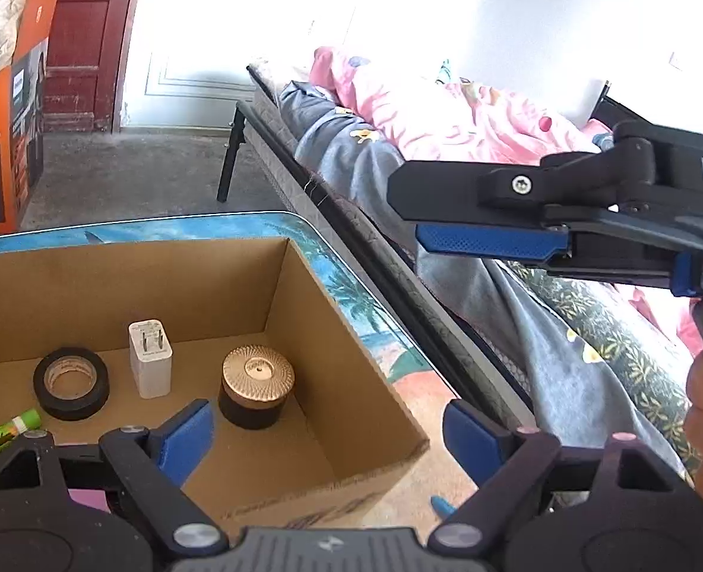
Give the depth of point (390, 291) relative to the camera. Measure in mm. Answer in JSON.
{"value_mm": 730}
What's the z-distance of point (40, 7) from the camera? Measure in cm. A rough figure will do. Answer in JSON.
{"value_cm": 82}
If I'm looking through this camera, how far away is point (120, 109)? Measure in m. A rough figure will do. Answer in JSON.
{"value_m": 1.66}
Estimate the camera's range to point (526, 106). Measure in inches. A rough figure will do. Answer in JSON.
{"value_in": 46}
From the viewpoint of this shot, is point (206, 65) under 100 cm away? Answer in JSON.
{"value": false}
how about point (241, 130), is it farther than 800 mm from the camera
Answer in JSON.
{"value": true}
